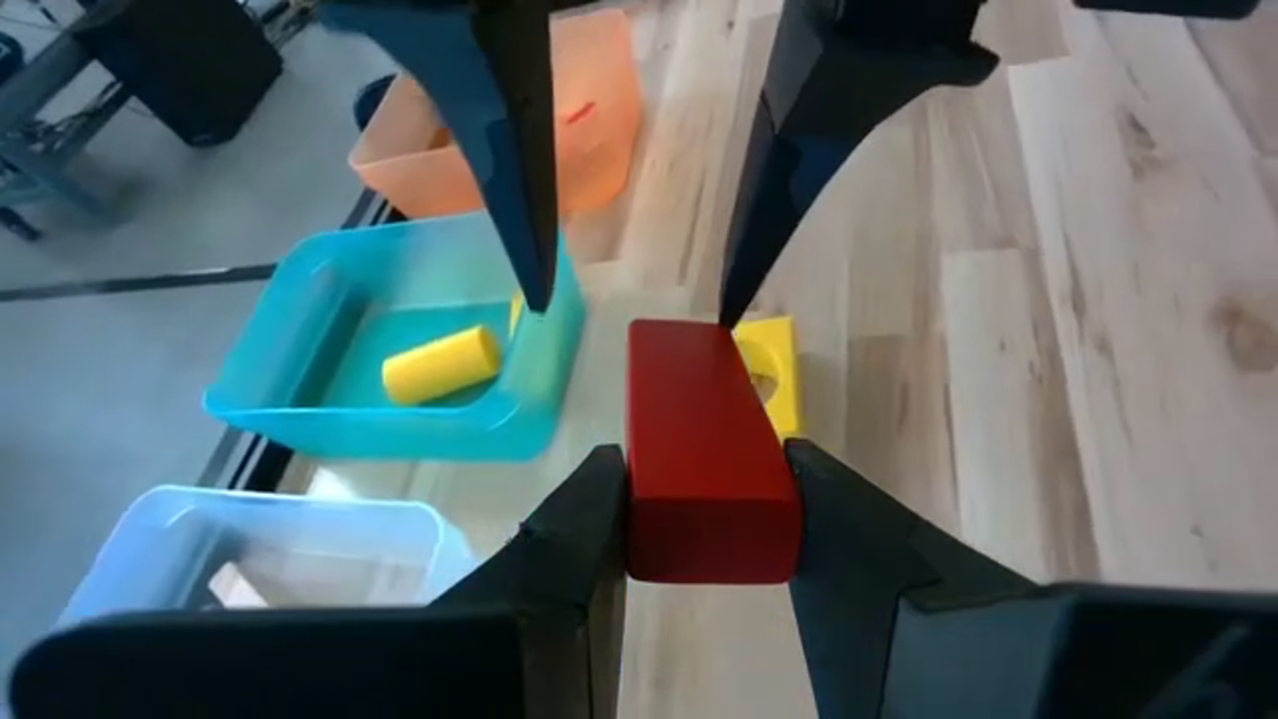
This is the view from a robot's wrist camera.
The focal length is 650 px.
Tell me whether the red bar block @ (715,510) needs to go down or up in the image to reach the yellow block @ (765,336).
Up

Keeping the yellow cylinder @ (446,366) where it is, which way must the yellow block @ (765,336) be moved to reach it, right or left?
Left

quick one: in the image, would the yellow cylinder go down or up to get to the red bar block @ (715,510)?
Down

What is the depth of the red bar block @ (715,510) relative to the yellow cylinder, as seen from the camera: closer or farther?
Closer

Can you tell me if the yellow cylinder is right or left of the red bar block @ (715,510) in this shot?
Left

